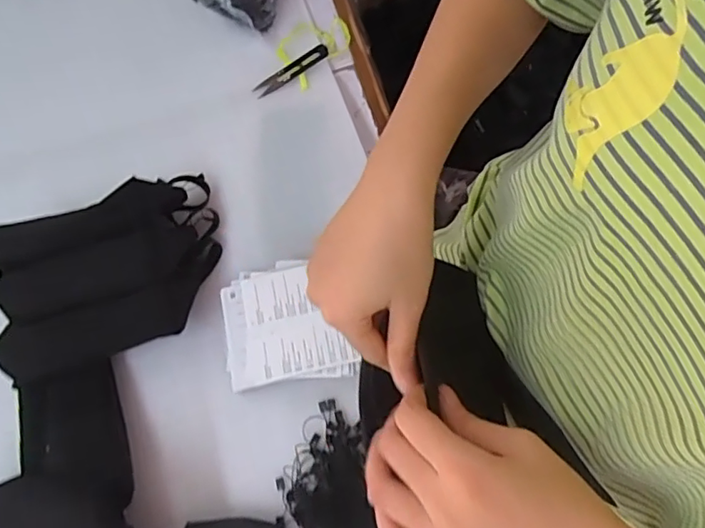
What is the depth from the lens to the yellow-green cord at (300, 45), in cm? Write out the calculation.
Edge pixels: (282, 65), (336, 15)
True size parallel to the image plane: about 9.0 cm
Apparent size = sqrt((336 - 282)^2 + (65 - 15)^2) = 74 px
Focal length: about 550 px
Distance from the camera = focal length * true size / apparent size = 550 * 9.0 / 74 = 66.9 cm
